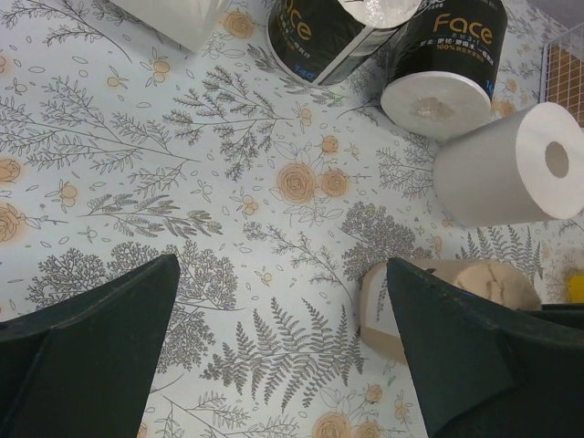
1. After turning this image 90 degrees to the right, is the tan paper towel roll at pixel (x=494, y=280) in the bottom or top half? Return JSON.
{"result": "bottom"}
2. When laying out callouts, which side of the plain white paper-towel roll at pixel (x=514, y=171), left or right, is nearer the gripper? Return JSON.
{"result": "left"}
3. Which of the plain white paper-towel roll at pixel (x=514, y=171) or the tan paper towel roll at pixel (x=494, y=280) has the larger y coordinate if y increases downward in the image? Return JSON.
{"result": "the tan paper towel roll"}
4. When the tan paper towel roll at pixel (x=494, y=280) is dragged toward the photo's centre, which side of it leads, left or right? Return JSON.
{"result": "left"}
